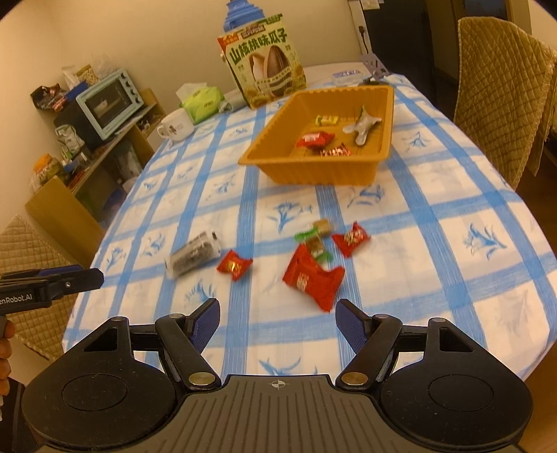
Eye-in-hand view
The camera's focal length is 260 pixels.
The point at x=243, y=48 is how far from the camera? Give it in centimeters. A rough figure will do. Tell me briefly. The camera sees the point at x=243, y=48 at a depth of 54 centimeters.
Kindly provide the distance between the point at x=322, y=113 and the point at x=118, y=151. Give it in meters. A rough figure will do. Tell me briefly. Going straight from the point at x=322, y=113 to the point at x=118, y=151 covers 1.27 meters.
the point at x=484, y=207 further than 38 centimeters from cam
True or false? false
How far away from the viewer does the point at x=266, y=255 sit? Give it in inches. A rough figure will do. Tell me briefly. In camera coordinates, the point at x=266, y=255 has a depth of 13 inches.
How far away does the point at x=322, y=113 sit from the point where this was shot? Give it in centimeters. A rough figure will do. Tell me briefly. Seen from the camera, the point at x=322, y=113 lies at a depth of 50 centimeters.
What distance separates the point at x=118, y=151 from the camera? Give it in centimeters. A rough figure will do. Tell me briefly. In this image, the depth of the point at x=118, y=151 is roughly 123 centimeters.
